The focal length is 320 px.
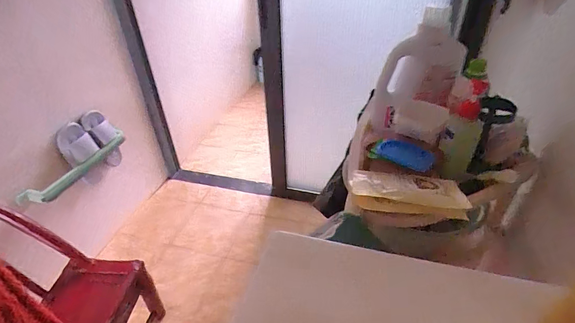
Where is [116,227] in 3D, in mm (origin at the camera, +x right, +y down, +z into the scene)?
(-748, 288, 1408)

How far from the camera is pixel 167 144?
5.829 ft

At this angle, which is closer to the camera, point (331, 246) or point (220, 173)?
point (331, 246)

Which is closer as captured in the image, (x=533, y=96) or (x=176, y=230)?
(x=533, y=96)

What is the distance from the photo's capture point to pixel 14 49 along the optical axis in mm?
1200

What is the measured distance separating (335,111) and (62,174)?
3.489ft

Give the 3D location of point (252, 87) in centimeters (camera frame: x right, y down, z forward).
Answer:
(-21.6, -45.2, 197.0)

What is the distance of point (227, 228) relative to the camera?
4.981 feet

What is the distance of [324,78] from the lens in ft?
3.397

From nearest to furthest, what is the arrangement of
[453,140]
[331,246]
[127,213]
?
[331,246] < [453,140] < [127,213]

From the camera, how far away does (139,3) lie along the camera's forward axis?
1.701m

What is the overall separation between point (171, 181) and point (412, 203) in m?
1.491

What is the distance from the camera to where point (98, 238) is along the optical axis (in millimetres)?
1377

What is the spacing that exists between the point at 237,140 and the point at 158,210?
1.897 feet

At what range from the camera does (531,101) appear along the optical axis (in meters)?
1.078

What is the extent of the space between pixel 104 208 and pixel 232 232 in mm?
548

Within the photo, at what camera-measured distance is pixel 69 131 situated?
1.243m

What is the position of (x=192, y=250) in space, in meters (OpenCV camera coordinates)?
(-0.421, 0.394, 1.424)

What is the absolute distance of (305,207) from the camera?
1.542 m

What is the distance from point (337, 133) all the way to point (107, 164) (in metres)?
0.957

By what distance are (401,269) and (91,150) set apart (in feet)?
4.147

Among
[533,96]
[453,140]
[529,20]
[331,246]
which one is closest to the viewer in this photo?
[331,246]
